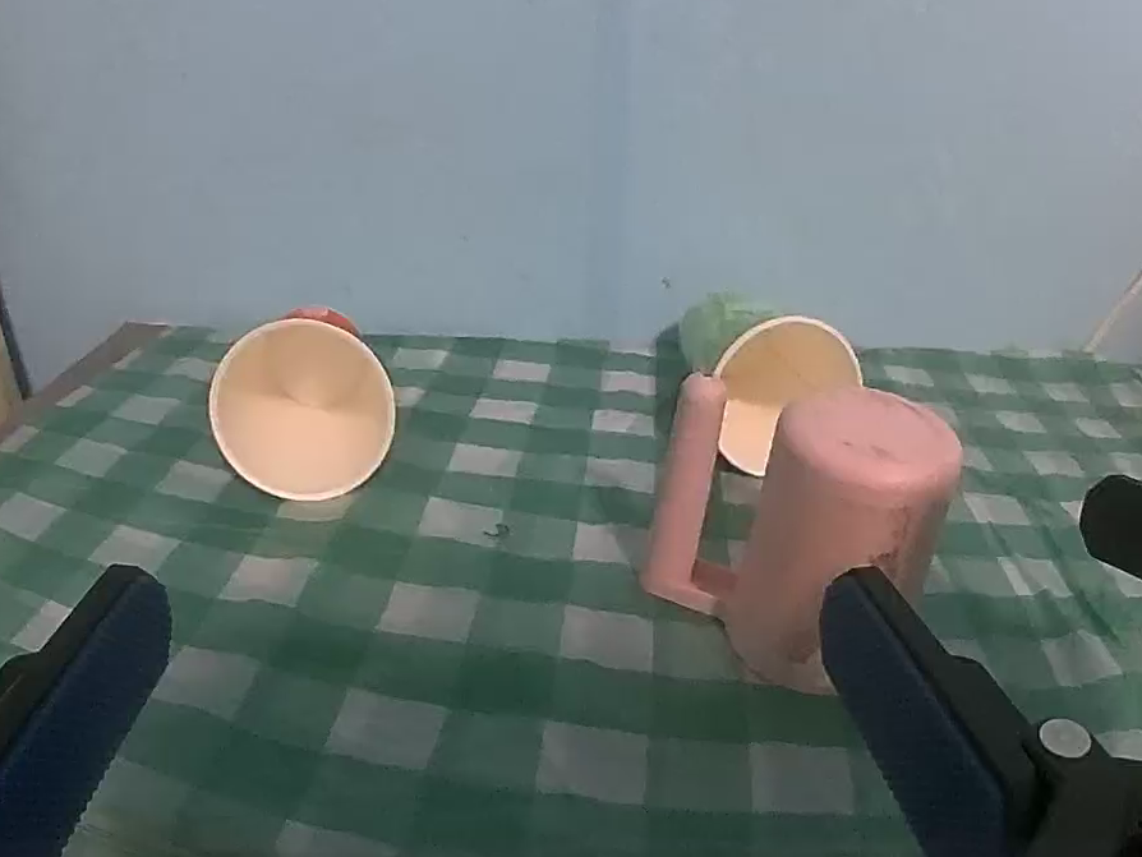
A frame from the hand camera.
**For the orange paper cup located at <305, 414>, is its width over 16 centimetres? True or false?**
False.

**Nearer to camera: the orange paper cup located at <305, 414>, or the pink plastic mug?**
The pink plastic mug.

**Between the green checked tablecloth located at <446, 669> and the green paper cup located at <772, 374>, which is further from where the shot was taken?**
The green paper cup.

